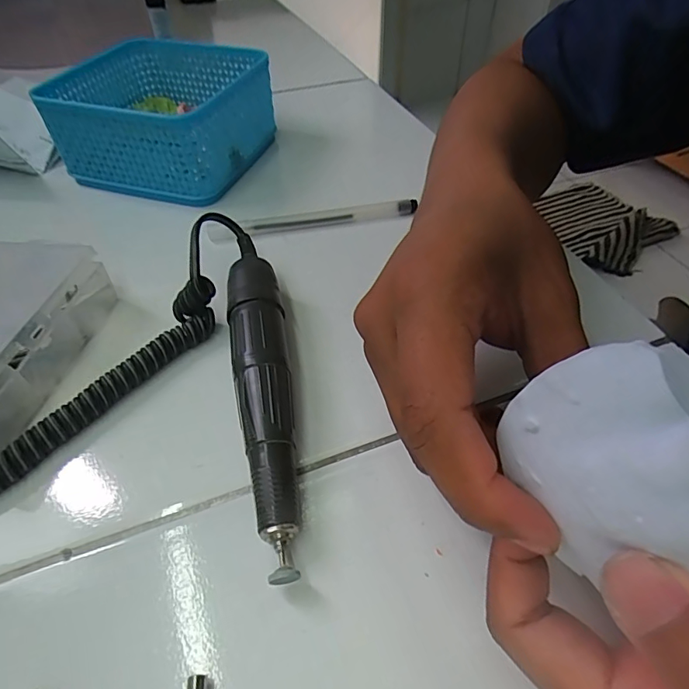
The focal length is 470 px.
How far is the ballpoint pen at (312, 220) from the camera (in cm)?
31.9
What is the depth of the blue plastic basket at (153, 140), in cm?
36.5
